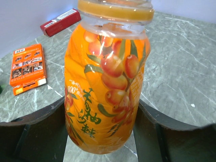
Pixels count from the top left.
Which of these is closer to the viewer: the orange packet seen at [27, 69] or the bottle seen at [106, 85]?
The bottle
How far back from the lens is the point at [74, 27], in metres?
About 0.602 m
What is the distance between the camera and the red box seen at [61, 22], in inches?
About 22.6 in
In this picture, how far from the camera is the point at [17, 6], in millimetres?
About 491 mm
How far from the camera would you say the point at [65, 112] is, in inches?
About 4.5 in
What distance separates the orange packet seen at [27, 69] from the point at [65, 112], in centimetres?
About 37.2 cm
